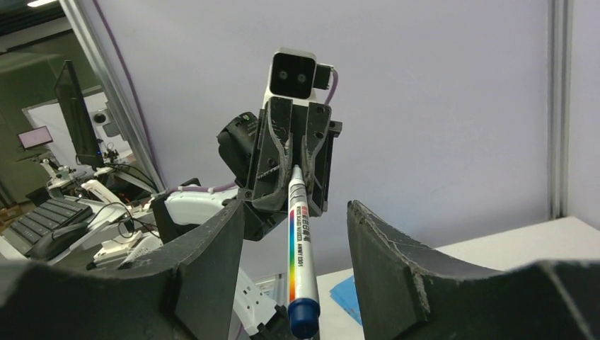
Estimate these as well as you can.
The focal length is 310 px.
Range to the surface at x=441, y=151?
[A] 378 millimetres [B] 182 millimetres [C] 787 millimetres [D] 1636 millimetres
-> C
Give me the range from the camera to the surface at x=238, y=246.
[A] 82 millimetres [B] 129 millimetres
-> B
Say the depth of the surface at x=581, y=125.
[A] 426 millimetres [B] 706 millimetres
-> B
Is the surface at x=336, y=99 more in the foreground than the surface at x=57, y=114?
[A] No [B] Yes
-> B
How far are the surface at x=336, y=99 and the surface at x=581, y=125 from each other?
[A] 368 millimetres [B] 572 millimetres
-> B
How far off is the surface at x=327, y=229 from whoever took this picture?
[A] 863 millimetres [B] 426 millimetres
-> A
